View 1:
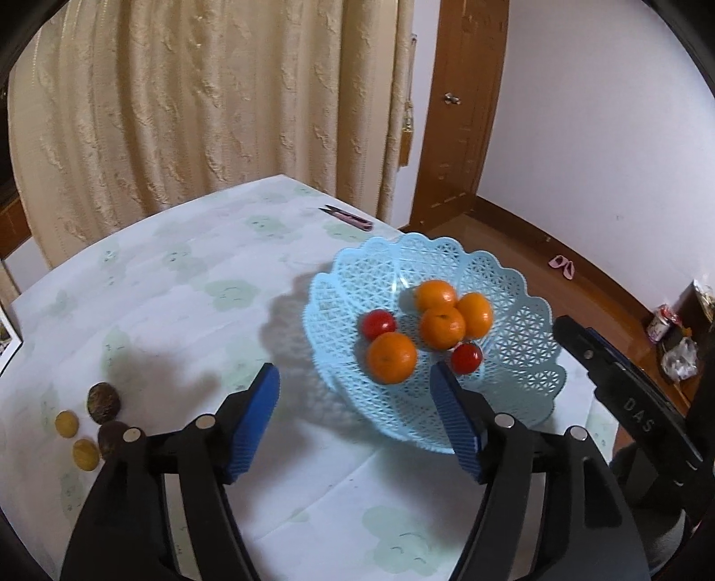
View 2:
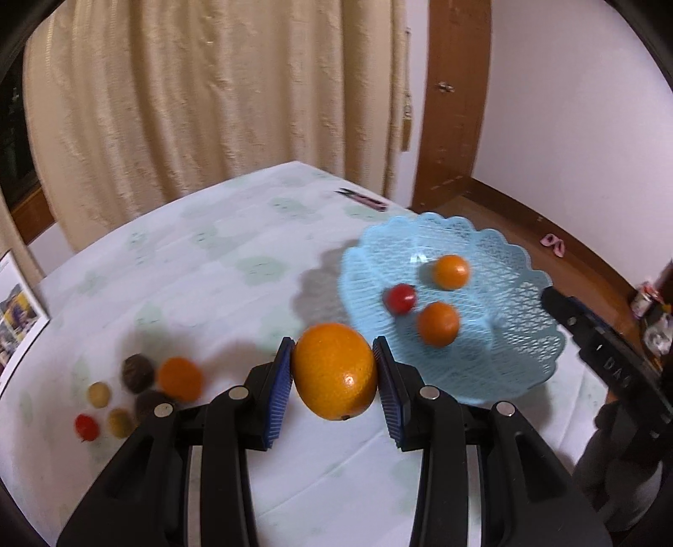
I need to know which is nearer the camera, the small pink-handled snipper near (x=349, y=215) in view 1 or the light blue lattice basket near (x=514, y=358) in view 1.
the light blue lattice basket
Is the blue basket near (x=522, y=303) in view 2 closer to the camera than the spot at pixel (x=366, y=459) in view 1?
no
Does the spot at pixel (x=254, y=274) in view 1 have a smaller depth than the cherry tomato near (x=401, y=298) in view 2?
no
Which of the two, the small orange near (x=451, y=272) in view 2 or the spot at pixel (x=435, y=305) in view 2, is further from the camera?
the small orange near (x=451, y=272) in view 2
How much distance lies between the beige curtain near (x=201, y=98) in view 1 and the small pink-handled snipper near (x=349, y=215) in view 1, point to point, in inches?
17.9 in
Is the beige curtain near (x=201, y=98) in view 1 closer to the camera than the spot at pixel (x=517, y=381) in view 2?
no
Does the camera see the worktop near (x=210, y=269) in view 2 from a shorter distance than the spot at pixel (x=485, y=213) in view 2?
yes
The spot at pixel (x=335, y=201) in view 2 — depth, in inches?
16.1 in
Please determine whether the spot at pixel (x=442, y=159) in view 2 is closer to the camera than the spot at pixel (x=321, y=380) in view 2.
no
